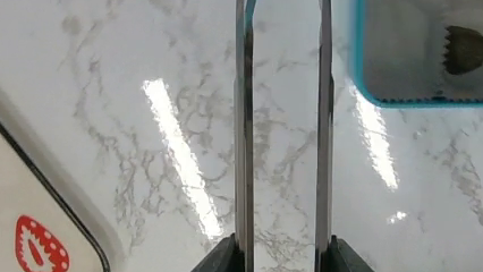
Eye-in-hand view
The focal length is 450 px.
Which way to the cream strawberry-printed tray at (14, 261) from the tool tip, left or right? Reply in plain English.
The side of the gripper that the cream strawberry-printed tray at (14, 261) is on is the left.

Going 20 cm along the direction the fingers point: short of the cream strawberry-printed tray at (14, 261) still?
No.

